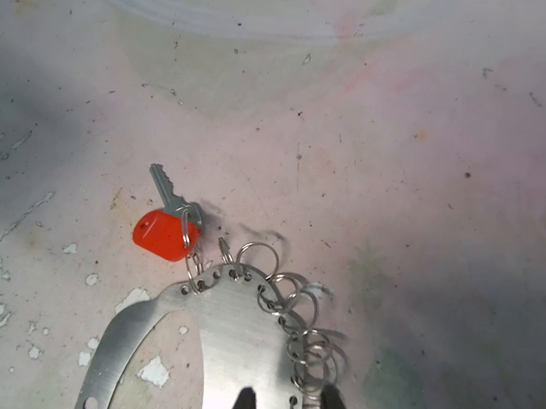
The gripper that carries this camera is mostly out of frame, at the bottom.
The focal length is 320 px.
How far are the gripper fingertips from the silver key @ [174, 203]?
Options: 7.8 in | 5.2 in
5.2 in
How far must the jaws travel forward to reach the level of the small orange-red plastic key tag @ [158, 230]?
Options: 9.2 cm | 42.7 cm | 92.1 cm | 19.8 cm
9.2 cm
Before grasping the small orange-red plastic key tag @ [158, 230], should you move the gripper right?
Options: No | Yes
No
